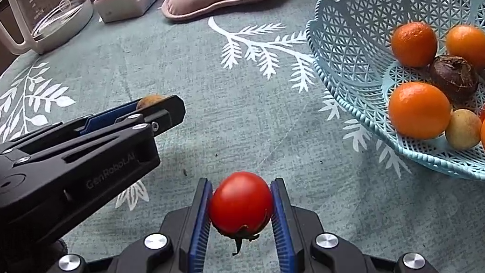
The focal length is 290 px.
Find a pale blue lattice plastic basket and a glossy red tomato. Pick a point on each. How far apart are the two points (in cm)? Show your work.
Pale blue lattice plastic basket: at (359, 34), depth ≈ 22.0 cm
Glossy red tomato: at (241, 201), depth ≈ 10.3 cm
Gap across the image ≈ 14.2 cm
Depth gap = 22.0 − 10.3 = 11.7 cm
Distance = √(gap across the image² + depth gap²) = √(14.2² + 11.7²) = 18.4 cm
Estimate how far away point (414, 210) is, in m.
0.136
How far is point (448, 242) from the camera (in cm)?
11.5
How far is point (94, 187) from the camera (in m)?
0.093
